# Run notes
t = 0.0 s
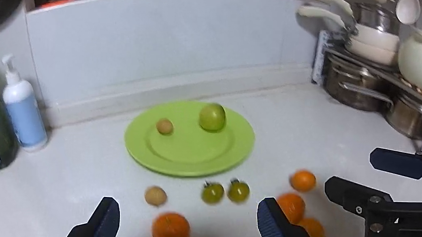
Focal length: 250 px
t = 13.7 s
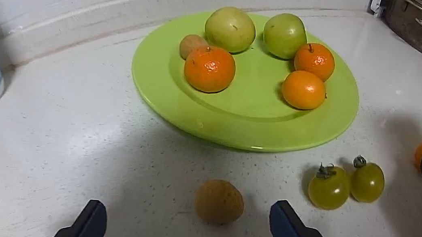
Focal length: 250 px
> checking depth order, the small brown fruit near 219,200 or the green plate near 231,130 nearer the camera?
the small brown fruit
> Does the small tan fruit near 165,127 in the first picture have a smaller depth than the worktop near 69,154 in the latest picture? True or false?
false
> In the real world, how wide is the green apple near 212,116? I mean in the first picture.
approx. 4.9 cm
